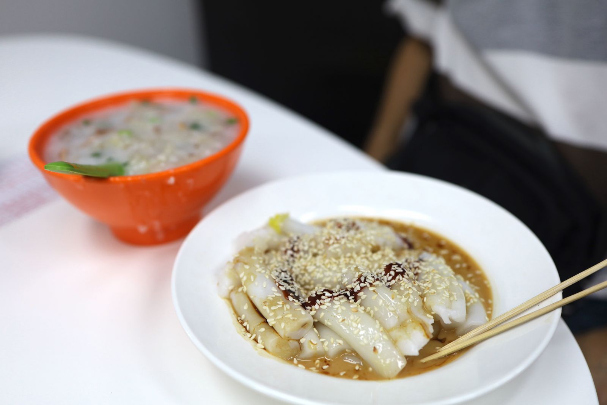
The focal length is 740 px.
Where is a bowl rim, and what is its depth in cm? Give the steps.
Pixel: (120, 101)
Endpoints: (31, 137), (247, 116)
Size in pixels = √((247 - 31)² + (137 - 116)²) = 217 px
Actual size ≈ 16.8 cm
Depth = focal length × actual size / size in pixels = 740 × 16.8 / 217 = 57.3 cm
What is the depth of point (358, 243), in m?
0.497
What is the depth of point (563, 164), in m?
0.744
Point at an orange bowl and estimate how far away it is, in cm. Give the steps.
Pixel: (150, 191)
Endpoints: (45, 176), (232, 170)
Size in pixels = √((232 - 45)² + (176 - 170)²) = 187 px
Actual size ≈ 12.8 cm
Depth = focal length × actual size / size in pixels = 740 × 12.8 / 187 = 50.7 cm
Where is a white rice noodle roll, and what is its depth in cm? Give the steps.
Pixel: (362, 334)
Endpoints: (326, 303), (399, 370)
Size in pixels = √((399 - 326)² + (370 - 303)²) = 99 px
Actual size ≈ 5.8 cm
Depth = focal length × actual size / size in pixels = 740 × 5.8 / 99 = 43.4 cm
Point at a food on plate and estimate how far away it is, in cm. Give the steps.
Pixel: (353, 294)
Endpoints: (219, 285), (491, 306)
Size in pixels = √((491 - 219)² + (306 - 285)²) = 273 px
Actual size ≈ 16.7 cm
Depth = focal length × actual size / size in pixels = 740 × 16.7 / 273 = 45.3 cm
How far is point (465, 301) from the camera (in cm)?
44.6
